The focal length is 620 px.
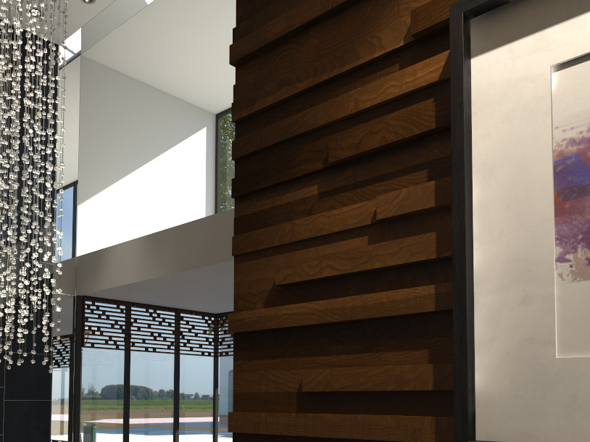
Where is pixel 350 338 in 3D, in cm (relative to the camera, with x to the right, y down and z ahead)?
(11, 23, 124)

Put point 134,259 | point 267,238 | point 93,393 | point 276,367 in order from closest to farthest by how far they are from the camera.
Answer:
1. point 276,367
2. point 267,238
3. point 134,259
4. point 93,393

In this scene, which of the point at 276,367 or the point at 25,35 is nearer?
the point at 276,367

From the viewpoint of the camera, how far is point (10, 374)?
6.96 meters

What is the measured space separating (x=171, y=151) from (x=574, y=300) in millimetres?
8922

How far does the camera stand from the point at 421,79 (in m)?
1.25

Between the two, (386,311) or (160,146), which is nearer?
(386,311)

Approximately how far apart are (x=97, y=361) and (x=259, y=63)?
23.1ft

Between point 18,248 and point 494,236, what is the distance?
7.31 meters

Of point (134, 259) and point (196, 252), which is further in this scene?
point (134, 259)

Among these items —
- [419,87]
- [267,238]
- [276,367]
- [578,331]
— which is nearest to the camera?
[578,331]

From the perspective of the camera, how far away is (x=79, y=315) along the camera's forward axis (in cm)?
772

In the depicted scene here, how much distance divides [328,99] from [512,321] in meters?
0.65

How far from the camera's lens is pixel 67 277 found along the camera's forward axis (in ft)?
25.6

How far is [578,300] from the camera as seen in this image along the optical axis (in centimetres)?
94

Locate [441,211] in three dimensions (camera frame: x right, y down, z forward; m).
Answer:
(0.26, -0.01, 1.17)

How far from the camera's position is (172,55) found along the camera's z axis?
28.7 feet

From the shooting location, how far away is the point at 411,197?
119 centimetres

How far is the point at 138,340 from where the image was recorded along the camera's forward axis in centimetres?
835

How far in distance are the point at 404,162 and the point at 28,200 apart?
18.4 ft

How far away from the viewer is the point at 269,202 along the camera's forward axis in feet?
4.83

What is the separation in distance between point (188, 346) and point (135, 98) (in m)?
3.51

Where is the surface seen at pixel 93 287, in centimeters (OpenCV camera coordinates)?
(-245, 79, 756)
